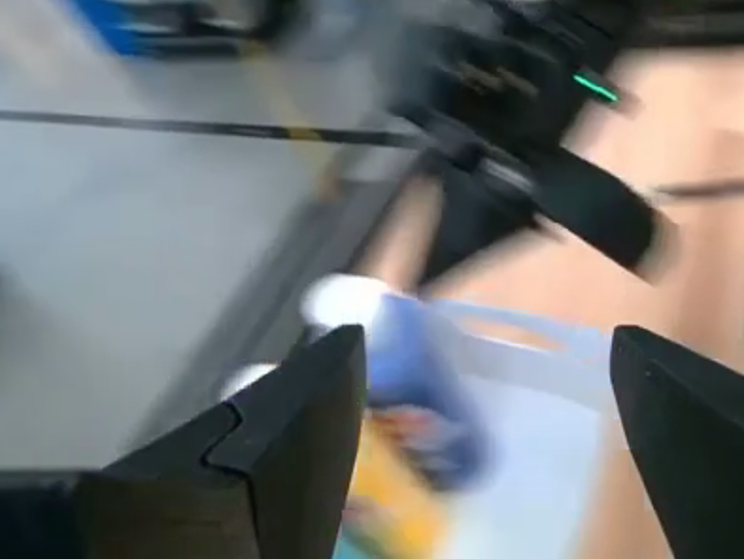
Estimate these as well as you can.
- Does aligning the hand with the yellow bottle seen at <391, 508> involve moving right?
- no
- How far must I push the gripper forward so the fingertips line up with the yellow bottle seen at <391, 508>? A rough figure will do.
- 0.14 meters
